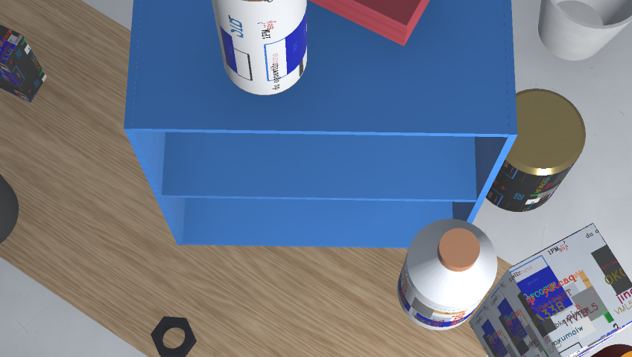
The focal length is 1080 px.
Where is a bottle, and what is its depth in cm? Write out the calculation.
Pixel: (446, 274)
Edge pixels: (408, 249), (481, 299)
Span in pixels = √((481 - 408)² + (299 - 249)²) = 88 px
Physical span ≈ 6.7 cm
Distance = focal length · physical span / span in pixels = 1080 · 6.7 / 88 = 82.2 cm
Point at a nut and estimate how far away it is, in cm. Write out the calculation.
Pixel: (167, 326)
Edge pixels: (155, 345), (191, 329)
Span in pixels = √((191 - 155)² + (345 - 329)²) = 39 px
Physical span ≈ 3.2 cm
Distance = focal length · physical span / span in pixels = 1080 · 3.2 / 39 = 88.6 cm
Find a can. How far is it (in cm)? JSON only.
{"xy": [538, 151], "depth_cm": 85.3}
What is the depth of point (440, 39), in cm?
69.2
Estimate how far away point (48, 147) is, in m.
0.968
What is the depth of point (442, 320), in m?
0.878
